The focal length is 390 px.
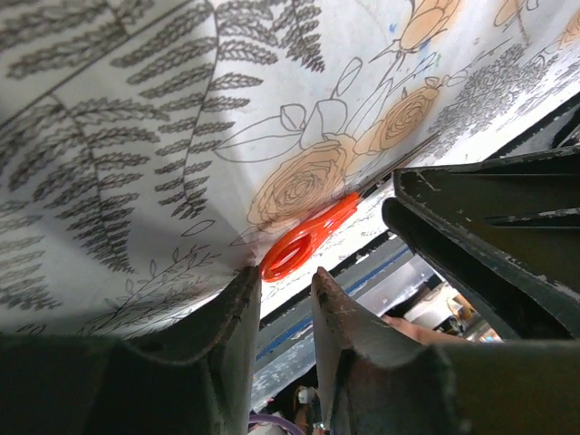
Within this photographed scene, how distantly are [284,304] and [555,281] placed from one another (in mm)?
145

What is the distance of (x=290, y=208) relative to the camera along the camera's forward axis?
0.128m

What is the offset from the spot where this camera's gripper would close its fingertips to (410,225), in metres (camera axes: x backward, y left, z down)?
(-0.015, -0.053, -0.017)

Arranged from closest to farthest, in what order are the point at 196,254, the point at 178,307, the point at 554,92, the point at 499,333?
the point at 196,254
the point at 178,307
the point at 499,333
the point at 554,92

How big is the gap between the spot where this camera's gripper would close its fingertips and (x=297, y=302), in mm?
102

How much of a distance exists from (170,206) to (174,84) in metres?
0.032

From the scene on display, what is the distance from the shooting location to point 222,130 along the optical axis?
79mm

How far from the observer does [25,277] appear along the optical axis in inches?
3.03

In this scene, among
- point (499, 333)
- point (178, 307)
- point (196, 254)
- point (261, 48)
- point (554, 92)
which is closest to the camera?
point (261, 48)

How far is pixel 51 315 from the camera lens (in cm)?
9.3

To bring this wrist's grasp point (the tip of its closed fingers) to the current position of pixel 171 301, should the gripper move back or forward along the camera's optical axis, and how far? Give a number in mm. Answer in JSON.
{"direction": "back", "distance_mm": 20}

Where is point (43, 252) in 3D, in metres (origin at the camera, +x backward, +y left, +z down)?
(-0.075, 0.048, 0.007)

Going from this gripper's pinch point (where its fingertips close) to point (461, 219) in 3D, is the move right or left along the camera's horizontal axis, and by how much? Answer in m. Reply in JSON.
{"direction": "right", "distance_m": 0.065}

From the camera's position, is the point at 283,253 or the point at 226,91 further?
the point at 283,253

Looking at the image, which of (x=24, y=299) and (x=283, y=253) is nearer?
(x=24, y=299)

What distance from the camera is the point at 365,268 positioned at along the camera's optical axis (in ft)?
0.932

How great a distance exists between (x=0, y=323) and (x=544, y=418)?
9.8cm

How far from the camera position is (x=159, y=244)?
0.098 meters

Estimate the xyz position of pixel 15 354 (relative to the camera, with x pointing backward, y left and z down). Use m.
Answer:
(-0.033, 0.024, 0.012)

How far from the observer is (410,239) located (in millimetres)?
164

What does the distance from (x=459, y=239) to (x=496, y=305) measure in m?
0.036

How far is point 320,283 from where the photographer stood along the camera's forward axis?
0.118 m

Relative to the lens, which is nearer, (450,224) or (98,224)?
(98,224)

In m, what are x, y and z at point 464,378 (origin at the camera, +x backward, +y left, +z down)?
(-0.032, -0.014, 0.013)

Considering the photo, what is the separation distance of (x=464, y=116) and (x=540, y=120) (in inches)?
6.08

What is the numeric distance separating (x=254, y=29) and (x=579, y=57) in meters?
0.211

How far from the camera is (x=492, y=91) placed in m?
0.159
